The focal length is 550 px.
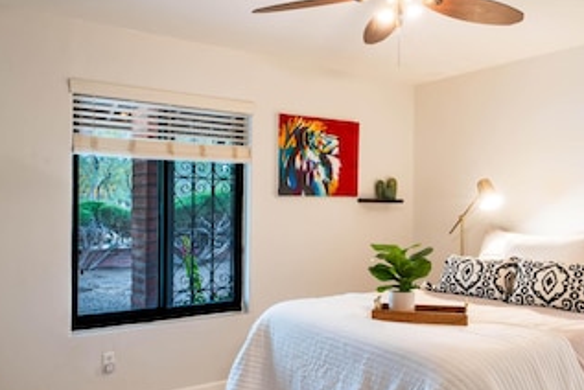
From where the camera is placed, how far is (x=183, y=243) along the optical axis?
3.73 meters

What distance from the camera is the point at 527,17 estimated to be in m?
2.92

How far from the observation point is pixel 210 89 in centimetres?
364

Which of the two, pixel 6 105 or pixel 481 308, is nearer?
pixel 481 308

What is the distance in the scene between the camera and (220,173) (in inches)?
151

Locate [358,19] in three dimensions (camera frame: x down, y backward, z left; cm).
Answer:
(-95, -297, -37)

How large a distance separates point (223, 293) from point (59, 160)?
1.38 metres

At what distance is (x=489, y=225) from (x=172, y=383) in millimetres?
2462

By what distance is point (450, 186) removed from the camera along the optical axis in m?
4.28

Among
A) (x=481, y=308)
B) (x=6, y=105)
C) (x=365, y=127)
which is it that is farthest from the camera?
(x=365, y=127)

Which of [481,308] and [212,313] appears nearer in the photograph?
[481,308]

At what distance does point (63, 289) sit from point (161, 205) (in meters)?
0.81

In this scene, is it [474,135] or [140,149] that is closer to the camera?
[140,149]

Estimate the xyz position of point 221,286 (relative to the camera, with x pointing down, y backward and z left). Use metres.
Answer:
(0.64, -3.86, 0.48)

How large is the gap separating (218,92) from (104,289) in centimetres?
144

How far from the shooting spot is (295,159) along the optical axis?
396 cm

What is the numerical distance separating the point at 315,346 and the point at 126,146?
5.89ft

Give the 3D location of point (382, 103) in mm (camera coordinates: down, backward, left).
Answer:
(-741, -4469, -751)

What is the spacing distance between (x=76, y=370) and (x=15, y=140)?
132 centimetres

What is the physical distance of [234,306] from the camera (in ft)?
12.6

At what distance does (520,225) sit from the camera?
146 inches

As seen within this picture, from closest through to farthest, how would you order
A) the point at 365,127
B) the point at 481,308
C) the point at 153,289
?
1. the point at 481,308
2. the point at 153,289
3. the point at 365,127

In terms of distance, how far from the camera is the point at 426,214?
14.8 ft
